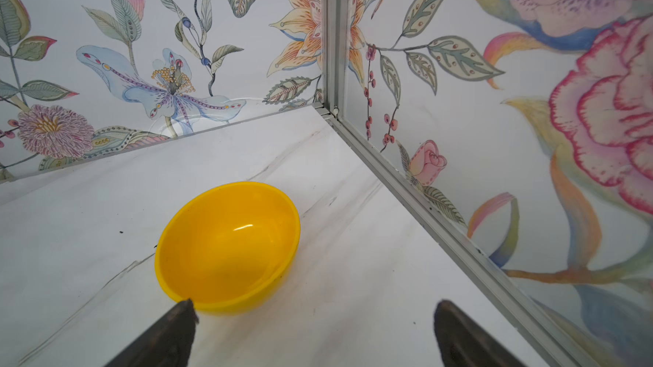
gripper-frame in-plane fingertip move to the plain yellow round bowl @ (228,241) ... left by 0.078 m, down by 0.075 m
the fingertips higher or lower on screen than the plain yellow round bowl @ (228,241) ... lower
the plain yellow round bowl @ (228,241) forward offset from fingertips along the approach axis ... 0.125 m
